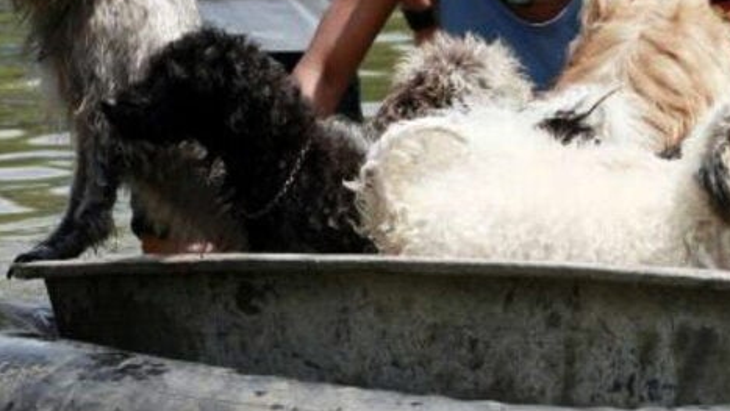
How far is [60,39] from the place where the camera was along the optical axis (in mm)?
13503

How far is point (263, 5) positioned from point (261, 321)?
353cm

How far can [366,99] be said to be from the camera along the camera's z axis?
21720mm

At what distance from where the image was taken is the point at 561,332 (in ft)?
34.5

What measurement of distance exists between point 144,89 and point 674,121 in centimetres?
119

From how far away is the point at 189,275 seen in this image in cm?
1084

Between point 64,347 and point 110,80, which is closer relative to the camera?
point 64,347

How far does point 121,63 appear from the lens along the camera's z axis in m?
13.3

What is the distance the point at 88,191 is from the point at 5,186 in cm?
632

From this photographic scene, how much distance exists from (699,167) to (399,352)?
0.66 meters

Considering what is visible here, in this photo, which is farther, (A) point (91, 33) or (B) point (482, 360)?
(A) point (91, 33)

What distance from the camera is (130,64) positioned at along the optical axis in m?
13.3

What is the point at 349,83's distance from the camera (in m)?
13.5

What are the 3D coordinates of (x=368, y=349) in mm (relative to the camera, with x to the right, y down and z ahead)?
(6, 267, 10713)

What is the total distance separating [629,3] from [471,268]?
1724 mm

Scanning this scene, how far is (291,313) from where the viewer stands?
35.3 ft

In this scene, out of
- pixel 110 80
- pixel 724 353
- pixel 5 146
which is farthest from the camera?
pixel 5 146

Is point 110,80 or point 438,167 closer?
point 438,167

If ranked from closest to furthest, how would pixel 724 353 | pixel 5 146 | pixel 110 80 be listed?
pixel 724 353 < pixel 110 80 < pixel 5 146

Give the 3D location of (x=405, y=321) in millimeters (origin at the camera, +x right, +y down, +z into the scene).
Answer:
(75, 212, 10595)

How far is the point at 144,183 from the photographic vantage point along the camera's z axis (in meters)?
11.8

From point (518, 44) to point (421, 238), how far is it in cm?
226

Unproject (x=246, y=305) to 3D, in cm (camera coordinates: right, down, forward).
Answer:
(-22, 19, 1082)
